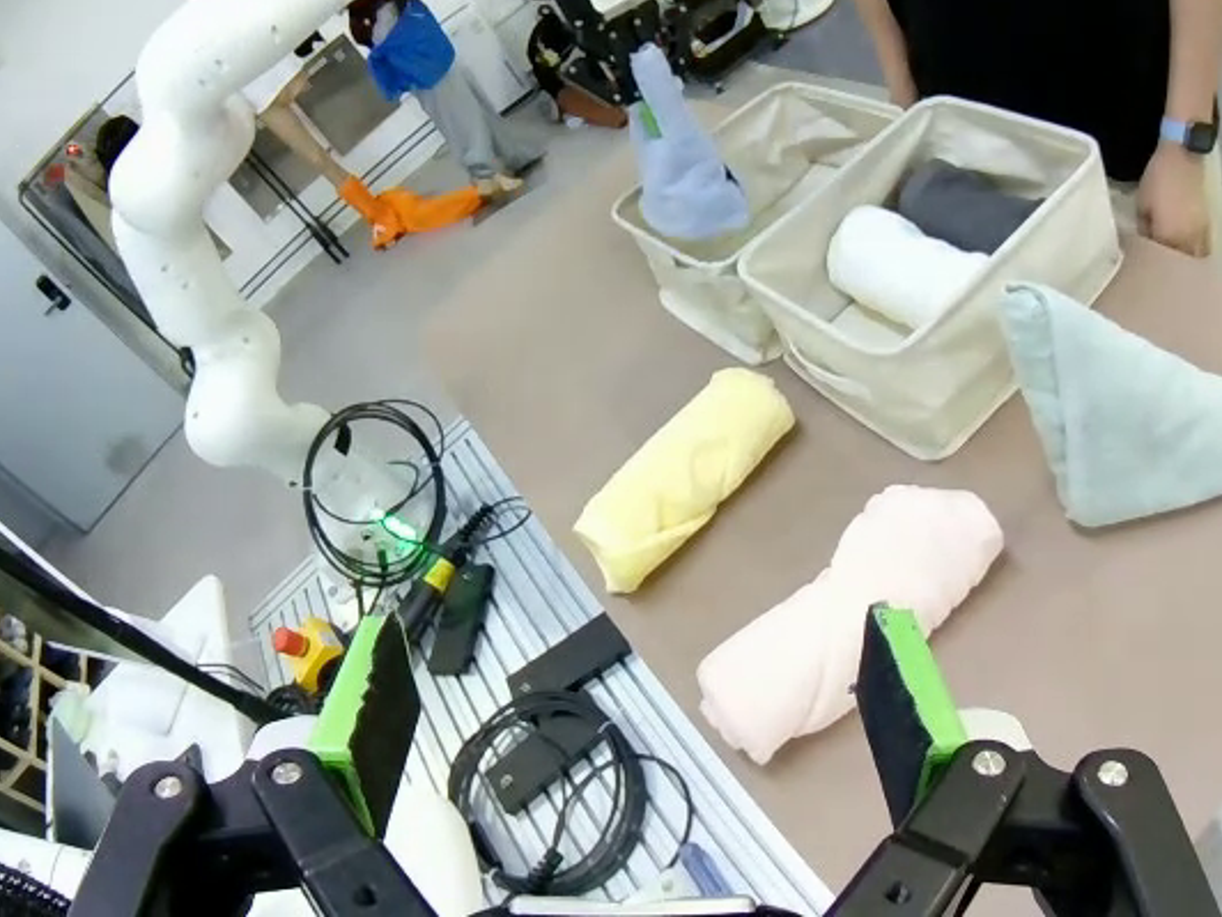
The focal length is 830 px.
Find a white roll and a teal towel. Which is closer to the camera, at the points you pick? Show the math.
White roll: pixel (906, 274), depth ≈ 70.4 cm
Teal towel: pixel (1145, 433), depth ≈ 48.1 cm
Depths: 48.1 < 70.4
Closer to the camera: teal towel
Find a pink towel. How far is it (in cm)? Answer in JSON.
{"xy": [922, 548], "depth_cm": 54.6}
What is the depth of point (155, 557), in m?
3.233
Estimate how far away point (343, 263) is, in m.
4.129
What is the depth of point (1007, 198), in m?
0.704
